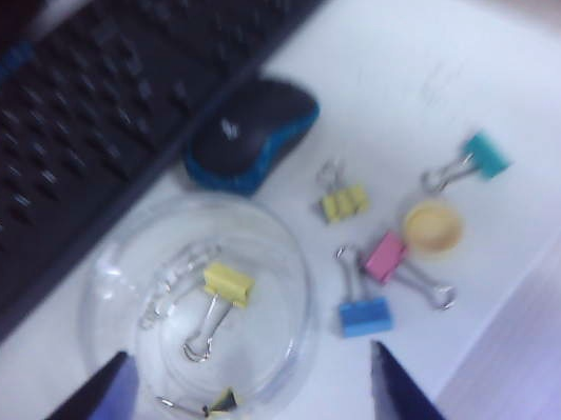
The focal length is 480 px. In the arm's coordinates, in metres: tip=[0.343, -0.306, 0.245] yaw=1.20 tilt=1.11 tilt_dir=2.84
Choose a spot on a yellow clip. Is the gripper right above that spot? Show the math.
Yellow clip: at (227, 282)
Going straight down, the gripper lands: below the picture
Offset right in the picture ≈ -0.047 m
Offset up in the picture ≈ 0.072 m
Picture right, in the arm's axes = (cos(yaw), sin(yaw)) = (cos(1.20), sin(1.20)) = (0.362, 0.932)
Picture up, in the arm's axes = (-sin(yaw), cos(yaw)) = (-0.932, 0.362)
Move = offset right · picture right + offset up · picture up = -0.047 · (0.362, 0.932) + 0.072 · (-0.932, 0.362) = (-0.084, -0.018) m
Target = tip + move = (0.343, -0.306) + (-0.084, -0.018) = (0.259, -0.324) m
Length of the move = √((-0.084)² + (-0.018)²) = 0.086 m
Lined up (within 0.02 m)? 0.086 ≥ 0.02, so no
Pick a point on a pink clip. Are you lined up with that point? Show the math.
Pink clip: at (388, 254)
Going straight down, the gripper lands: below the picture
Offset right in the picture ≈ 0.040 m
Offset up in the picture ≈ 0.088 m
Picture right, in the arm's axes = (cos(yaw), sin(yaw)) = (cos(1.20), sin(1.20)) = (0.362, 0.932)
Picture up, in the arm's axes = (-sin(yaw), cos(yaw)) = (-0.932, 0.362)
Move = offset right · picture right + offset up · picture up = 0.040 · (0.362, 0.932) + 0.088 · (-0.932, 0.362) = (-0.068, 0.069) m
Target = tip + move = (0.343, -0.306) + (-0.068, 0.069) = (0.275, -0.237) m
Length of the move = √((-0.068)² + 0.069²) = 0.097 m
Lined up (within 0.02 m)? 0.097 ≥ 0.02, so no
